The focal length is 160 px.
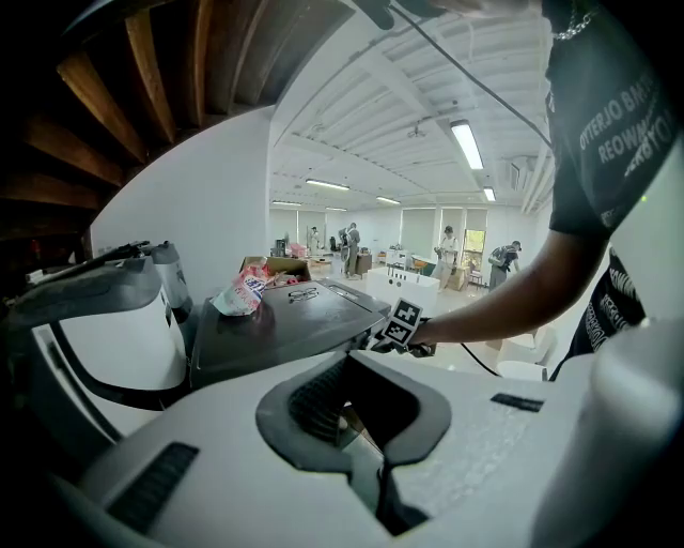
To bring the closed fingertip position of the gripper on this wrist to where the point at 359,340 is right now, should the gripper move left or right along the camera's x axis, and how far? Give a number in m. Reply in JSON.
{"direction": "right", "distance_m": 0.044}

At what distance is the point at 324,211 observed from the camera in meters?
5.704

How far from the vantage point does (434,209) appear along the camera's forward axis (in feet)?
16.186

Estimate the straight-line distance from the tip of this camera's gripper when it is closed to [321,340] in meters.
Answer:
0.363

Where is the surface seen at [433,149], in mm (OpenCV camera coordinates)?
(1483, -2034, 2069)

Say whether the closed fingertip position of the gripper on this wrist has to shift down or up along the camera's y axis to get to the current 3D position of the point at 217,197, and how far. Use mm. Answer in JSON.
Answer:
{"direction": "up", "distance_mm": 741}

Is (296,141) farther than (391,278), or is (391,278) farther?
(391,278)

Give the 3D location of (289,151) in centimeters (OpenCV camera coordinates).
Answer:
(-98.8, -222.6, 247.2)

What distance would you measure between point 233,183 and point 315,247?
440.1cm

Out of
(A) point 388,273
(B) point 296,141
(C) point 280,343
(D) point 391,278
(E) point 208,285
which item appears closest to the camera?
(C) point 280,343

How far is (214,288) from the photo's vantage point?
1.325 metres

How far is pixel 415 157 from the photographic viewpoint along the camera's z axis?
249.3 cm

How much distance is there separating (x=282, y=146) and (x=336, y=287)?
86.49 inches

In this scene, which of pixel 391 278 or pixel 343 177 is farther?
pixel 343 177

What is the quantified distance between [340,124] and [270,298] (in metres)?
2.431

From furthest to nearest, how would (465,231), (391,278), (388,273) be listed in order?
(465,231) > (388,273) > (391,278)

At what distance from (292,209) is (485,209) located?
6.626 meters

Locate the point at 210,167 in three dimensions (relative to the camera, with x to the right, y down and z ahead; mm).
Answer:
(-1189, -943, 1045)

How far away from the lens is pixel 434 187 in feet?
12.935

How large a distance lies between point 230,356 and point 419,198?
19.833ft

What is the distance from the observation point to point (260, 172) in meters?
1.389

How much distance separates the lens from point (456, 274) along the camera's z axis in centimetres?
406.5

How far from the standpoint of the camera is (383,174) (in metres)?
3.464

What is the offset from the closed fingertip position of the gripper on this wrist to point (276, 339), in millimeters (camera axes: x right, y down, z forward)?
(-200, 139, 316)

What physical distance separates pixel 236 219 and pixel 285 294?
45.62 inches

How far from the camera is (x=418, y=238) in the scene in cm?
537.8
